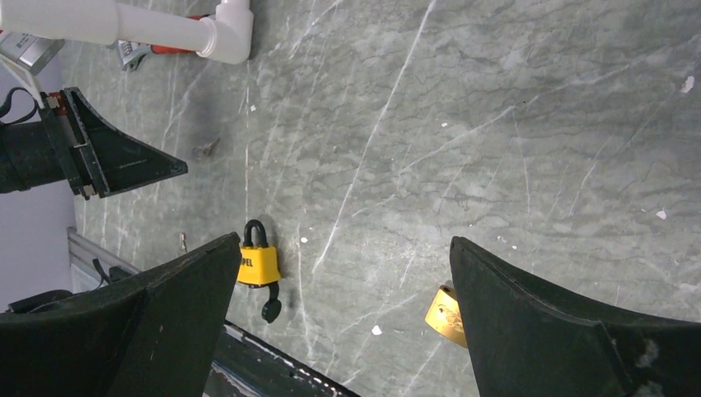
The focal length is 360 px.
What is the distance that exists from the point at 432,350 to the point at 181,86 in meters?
0.399

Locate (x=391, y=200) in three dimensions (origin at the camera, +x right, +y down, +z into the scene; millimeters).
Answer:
(27, 3, 286)

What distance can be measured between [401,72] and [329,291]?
203 mm

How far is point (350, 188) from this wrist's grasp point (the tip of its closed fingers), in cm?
16.1

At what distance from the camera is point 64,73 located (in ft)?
2.036

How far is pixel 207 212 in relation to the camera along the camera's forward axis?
0.432 m

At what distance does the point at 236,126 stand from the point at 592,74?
1.038ft

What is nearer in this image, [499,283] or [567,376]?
[567,376]

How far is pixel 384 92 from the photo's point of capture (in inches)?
10.91

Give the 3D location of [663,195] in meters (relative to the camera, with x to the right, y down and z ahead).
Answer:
(0.166, -0.001, 0.192)

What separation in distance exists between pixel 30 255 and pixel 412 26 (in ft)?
2.658

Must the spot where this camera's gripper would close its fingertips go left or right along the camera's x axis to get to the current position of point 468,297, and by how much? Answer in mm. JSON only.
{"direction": "right", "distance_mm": 44}

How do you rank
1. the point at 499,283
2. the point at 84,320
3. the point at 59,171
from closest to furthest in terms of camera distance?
the point at 84,320 → the point at 499,283 → the point at 59,171

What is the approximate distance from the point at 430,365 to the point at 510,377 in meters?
0.217

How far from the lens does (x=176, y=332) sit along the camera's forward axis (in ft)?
0.321

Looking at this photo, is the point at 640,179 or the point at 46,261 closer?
the point at 640,179

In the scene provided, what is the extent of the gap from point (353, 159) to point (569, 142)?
15.7cm

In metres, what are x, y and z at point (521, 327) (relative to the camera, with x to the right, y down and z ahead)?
(0.038, 0.031, 0.083)

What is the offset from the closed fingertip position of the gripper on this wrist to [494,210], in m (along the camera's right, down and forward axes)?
(0.099, -0.009, 0.093)

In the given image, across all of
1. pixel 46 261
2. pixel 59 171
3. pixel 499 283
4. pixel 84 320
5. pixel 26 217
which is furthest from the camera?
pixel 46 261

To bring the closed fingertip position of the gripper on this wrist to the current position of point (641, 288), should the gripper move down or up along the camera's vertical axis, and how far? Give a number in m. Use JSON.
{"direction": "down", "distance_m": 0.033}

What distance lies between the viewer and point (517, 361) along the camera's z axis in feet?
0.278

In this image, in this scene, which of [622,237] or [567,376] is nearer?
[567,376]

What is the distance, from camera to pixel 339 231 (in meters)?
0.320

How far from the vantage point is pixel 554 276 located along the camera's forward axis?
22.7cm

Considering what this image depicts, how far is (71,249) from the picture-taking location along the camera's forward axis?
0.709m

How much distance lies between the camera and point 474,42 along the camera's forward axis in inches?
9.26
